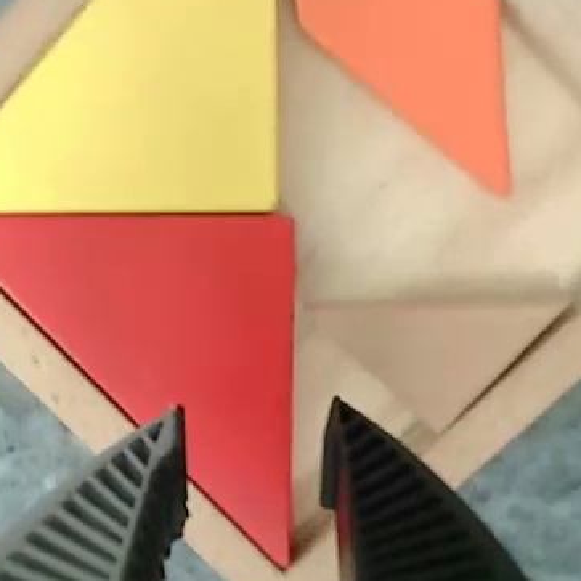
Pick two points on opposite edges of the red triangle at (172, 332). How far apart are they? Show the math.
Physical size ~ 4.7 cm
Endpoints: (109, 396), (286, 219)
Apparent size = sqrt((286 - 109)**2 + (396 - 219)**2) = 250 px
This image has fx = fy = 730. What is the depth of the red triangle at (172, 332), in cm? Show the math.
Distance from the camera = focal length * physical size / apparent size = 730 * 4.7 / 250 = 13.7 cm
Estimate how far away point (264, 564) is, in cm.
14.3
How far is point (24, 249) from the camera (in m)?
0.131
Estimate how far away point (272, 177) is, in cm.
12.5
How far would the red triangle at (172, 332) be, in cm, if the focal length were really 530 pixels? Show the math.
Distance from the camera = focal length * physical size / apparent size = 530 * 4.7 / 250 = 10.0 cm
